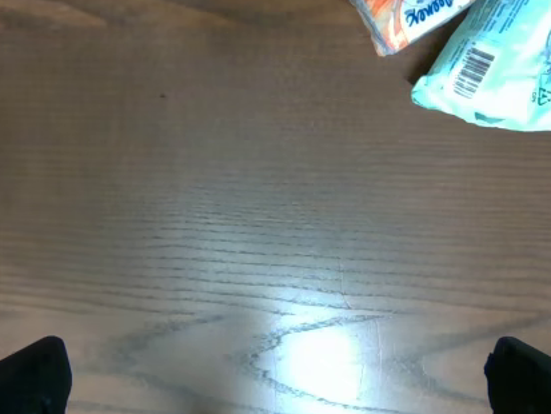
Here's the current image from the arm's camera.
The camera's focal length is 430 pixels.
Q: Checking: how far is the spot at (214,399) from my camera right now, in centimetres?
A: 30.5
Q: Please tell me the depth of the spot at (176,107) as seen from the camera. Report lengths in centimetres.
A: 25.7
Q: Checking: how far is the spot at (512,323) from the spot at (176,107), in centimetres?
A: 25.9
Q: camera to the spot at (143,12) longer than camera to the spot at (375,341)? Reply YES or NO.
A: NO
